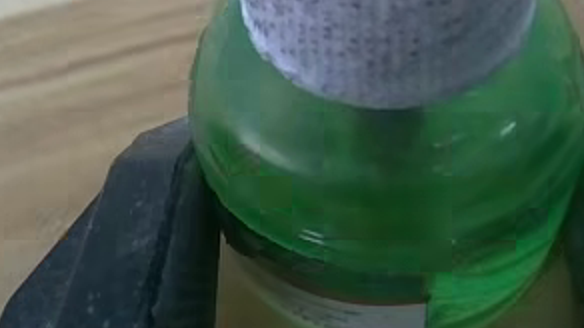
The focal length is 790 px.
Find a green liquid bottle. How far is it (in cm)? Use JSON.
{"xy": [385, 225], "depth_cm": 7.1}
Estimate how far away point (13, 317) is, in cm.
6.3
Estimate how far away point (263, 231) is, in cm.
7.5
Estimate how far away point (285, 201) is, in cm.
7.2
